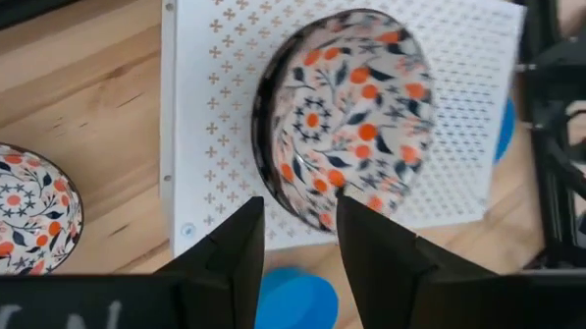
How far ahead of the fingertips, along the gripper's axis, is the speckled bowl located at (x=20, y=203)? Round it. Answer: 15 centimeters.
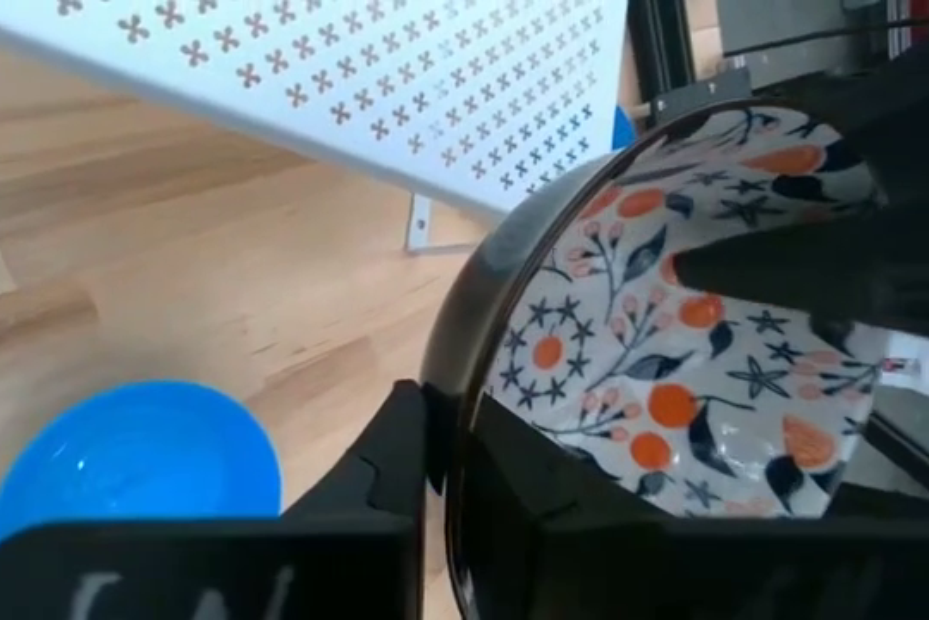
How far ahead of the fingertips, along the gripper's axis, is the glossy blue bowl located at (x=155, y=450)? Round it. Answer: 14 centimeters.
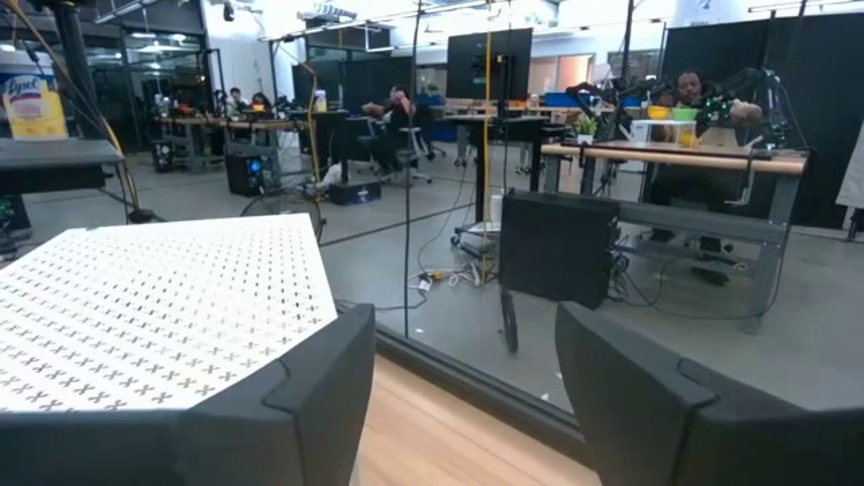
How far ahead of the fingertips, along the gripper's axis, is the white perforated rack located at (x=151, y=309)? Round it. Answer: 12 centimeters.
